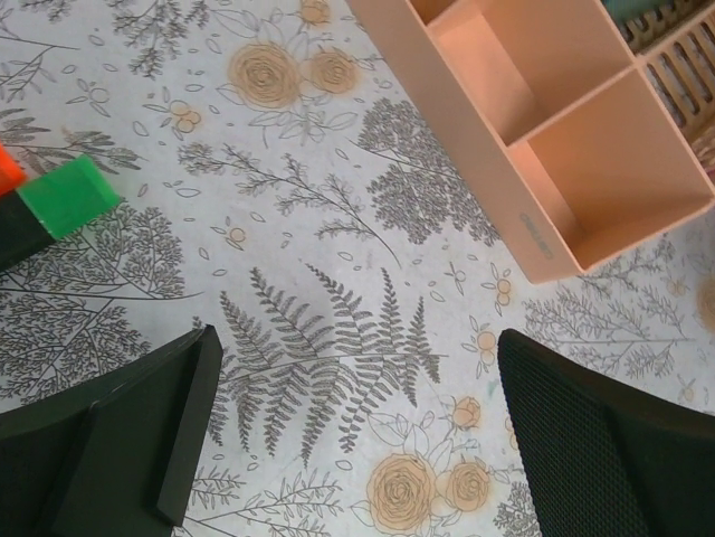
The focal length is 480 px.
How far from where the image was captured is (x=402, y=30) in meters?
0.27

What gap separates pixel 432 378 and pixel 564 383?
17.5 centimetres

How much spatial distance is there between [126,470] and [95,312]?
0.485 feet

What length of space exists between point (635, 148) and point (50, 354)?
1.027 feet

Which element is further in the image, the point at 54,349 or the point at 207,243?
the point at 207,243

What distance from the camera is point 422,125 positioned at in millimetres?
298

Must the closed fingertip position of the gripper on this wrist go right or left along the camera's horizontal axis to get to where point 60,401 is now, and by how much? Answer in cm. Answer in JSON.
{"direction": "left", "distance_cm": 5.5}

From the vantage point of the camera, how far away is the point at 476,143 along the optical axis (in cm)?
27.5

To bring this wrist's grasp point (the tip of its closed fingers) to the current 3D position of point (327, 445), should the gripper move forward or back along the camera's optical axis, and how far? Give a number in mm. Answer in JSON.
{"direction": "forward", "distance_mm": 93}

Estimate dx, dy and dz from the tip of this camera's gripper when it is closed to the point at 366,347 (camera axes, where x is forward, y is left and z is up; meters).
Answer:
(0.110, -0.006, -0.022)

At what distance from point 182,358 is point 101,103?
17.5cm

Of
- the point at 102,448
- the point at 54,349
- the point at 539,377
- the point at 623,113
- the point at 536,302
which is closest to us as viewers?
the point at 102,448

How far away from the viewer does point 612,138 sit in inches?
10.74

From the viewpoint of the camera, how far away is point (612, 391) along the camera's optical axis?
93 millimetres

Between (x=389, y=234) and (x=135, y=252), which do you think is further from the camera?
(x=389, y=234)

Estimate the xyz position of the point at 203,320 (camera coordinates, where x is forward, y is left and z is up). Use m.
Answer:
(0.233, 0.074, -0.025)

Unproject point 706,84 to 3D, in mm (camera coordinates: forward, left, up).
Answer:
(402, -297, 156)

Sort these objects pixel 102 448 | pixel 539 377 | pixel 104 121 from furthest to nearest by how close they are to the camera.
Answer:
pixel 104 121
pixel 539 377
pixel 102 448

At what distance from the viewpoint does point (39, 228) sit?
0.20 meters

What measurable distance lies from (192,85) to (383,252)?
13.5 centimetres

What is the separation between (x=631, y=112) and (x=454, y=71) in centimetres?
9.8

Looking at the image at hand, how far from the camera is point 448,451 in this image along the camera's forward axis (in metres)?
0.26

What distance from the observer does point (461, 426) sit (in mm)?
270

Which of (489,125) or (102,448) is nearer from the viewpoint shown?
(102,448)

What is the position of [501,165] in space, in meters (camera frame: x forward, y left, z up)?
(0.269, -0.081, 0.058)

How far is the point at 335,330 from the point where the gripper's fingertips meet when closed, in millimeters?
107

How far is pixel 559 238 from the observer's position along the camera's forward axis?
0.27 meters
